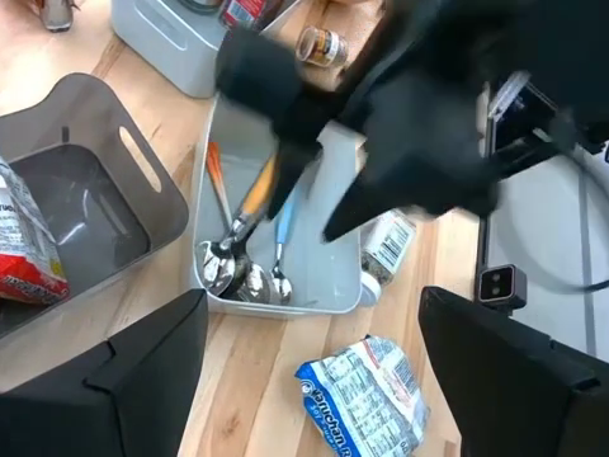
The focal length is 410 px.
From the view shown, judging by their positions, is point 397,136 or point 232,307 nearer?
point 397,136

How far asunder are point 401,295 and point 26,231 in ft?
1.21

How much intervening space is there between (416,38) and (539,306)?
7.007 feet

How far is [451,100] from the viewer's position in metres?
0.19

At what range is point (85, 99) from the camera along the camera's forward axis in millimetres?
293

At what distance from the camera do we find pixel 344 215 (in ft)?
0.91

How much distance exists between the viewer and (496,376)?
3.05 inches

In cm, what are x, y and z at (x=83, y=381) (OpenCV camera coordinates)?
(-3.3, 2.3, 5.8)

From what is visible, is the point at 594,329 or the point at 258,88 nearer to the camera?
the point at 258,88

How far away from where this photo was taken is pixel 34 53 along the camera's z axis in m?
0.34

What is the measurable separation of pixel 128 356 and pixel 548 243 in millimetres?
2481

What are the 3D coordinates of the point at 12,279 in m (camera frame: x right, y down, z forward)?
(-0.145, 0.026, 0.193)

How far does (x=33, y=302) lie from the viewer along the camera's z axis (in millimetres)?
265

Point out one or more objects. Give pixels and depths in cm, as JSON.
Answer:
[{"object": "darker grey bin", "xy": [85, 217], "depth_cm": 32.1}]

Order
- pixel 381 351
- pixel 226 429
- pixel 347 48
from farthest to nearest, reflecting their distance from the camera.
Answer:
pixel 347 48, pixel 381 351, pixel 226 429

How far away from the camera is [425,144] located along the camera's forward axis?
0.567 feet

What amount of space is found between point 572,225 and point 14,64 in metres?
2.67

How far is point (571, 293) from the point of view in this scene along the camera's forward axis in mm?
2146
